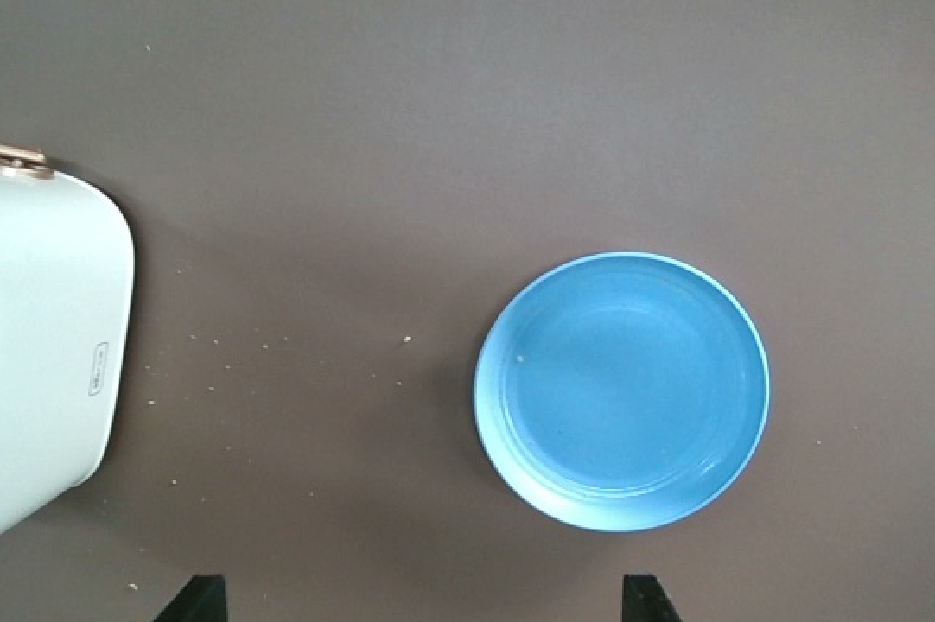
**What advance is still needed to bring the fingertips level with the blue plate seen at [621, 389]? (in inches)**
Roughly 12.1 in

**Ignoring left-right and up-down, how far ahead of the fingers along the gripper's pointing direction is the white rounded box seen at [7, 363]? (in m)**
Roughly 0.194 m

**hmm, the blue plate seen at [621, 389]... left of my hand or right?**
Right

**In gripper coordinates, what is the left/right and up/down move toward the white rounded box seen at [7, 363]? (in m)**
Left: 0.237 m and up: 0.030 m

